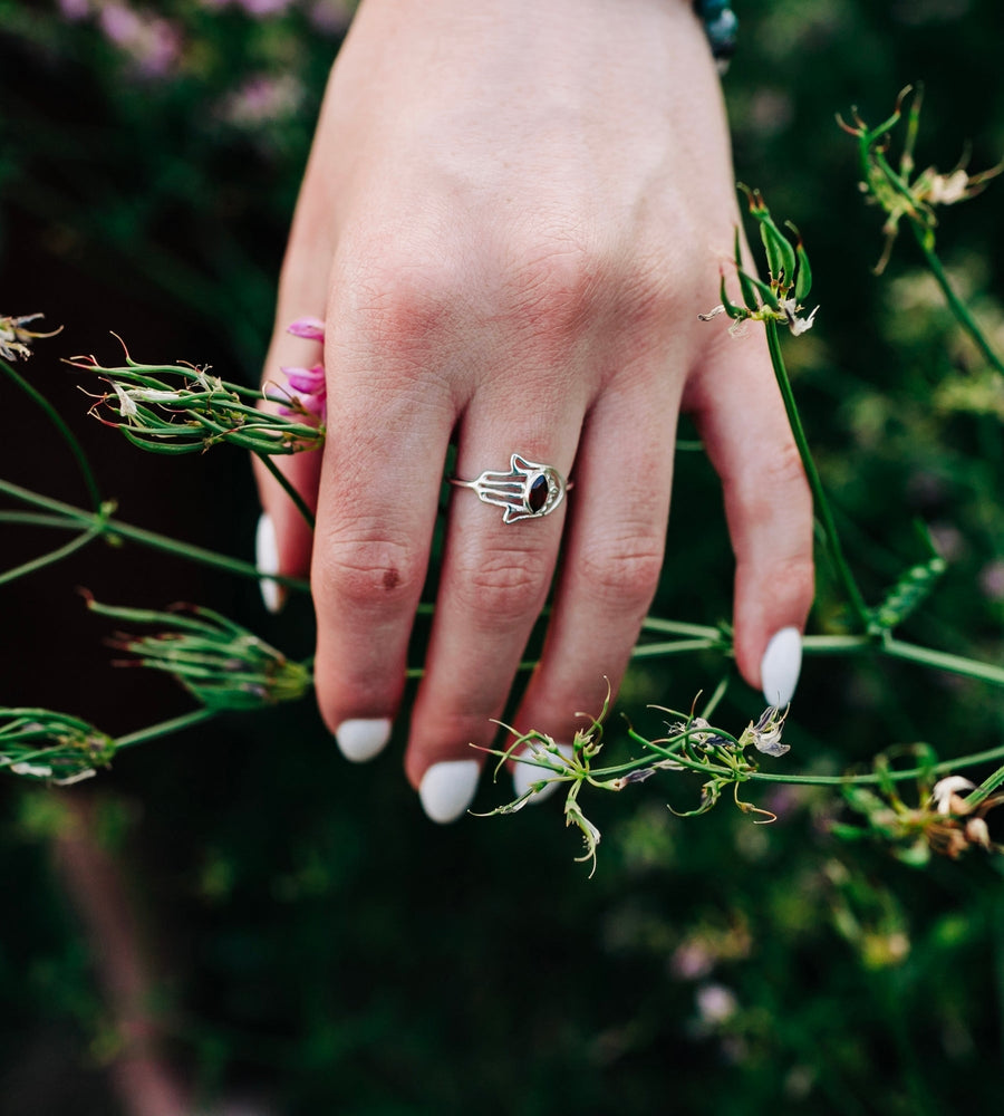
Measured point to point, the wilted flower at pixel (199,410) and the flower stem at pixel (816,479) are 3.8 inches apart.
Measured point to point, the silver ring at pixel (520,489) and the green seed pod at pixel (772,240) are 2.3 inches apart.
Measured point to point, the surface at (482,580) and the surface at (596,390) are 1.5 inches apart.
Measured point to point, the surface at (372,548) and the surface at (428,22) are 3.8 inches apart.
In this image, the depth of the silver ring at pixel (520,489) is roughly 8.9 inches.
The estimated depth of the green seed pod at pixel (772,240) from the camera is 7.7 inches.
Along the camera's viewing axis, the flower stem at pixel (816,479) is 8.4 inches out.
